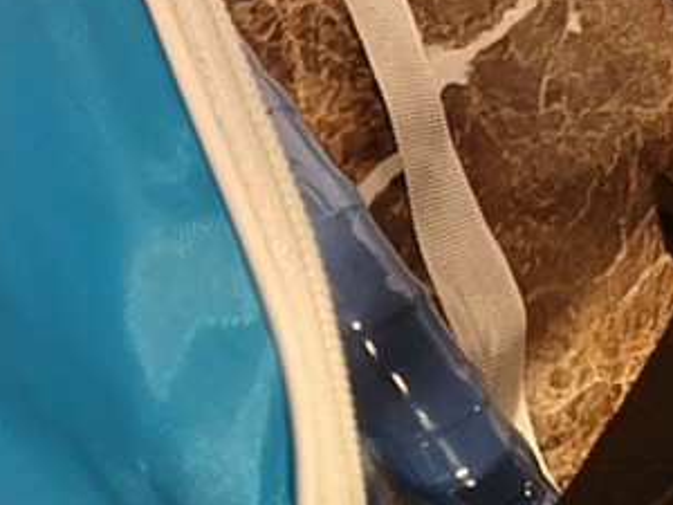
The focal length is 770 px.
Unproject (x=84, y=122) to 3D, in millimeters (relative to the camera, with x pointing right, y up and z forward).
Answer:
(-25, 13, 74)

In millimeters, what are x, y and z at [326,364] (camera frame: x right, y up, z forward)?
(-1, -11, 78)

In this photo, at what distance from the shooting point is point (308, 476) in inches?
3.06

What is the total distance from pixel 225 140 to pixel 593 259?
160 millimetres

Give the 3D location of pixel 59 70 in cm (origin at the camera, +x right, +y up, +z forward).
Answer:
(-2.8, 1.9, 7.4)

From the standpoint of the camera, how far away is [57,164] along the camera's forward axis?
0.074 m

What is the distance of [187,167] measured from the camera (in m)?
0.074

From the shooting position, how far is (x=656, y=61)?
237mm

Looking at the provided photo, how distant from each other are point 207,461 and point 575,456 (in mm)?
150

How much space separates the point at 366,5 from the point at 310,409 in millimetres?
135

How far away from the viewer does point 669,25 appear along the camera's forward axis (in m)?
0.245

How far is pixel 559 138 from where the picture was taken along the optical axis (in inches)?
8.27

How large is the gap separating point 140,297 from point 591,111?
0.180m

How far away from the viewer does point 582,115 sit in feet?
0.708

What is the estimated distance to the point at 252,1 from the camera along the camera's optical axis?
0.172 meters

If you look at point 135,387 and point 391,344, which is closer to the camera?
point 135,387

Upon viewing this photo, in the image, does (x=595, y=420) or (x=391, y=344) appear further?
(x=595, y=420)

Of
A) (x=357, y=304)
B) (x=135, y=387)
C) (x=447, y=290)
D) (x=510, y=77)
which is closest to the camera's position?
(x=135, y=387)

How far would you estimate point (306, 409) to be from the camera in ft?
0.253

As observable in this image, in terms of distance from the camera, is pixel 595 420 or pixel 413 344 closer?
pixel 413 344

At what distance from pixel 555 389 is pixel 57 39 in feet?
0.530

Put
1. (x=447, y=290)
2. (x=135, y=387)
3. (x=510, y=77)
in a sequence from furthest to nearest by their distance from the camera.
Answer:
(x=510, y=77) → (x=447, y=290) → (x=135, y=387)
